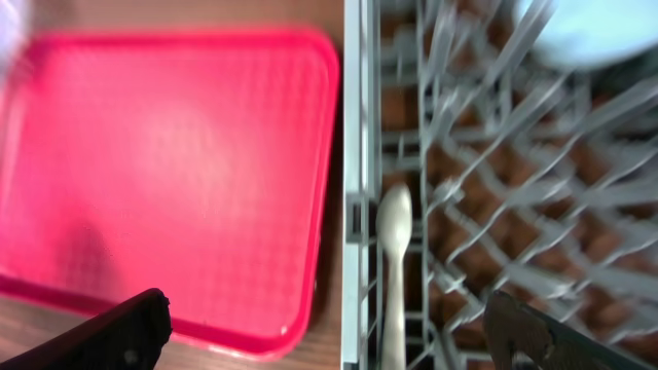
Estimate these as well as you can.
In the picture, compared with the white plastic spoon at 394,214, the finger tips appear lower.
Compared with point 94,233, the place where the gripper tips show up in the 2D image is lower.
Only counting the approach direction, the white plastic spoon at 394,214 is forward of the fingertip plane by 0.146 m.
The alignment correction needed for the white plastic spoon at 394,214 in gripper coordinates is 0.050 m to the right and 0.053 m down.
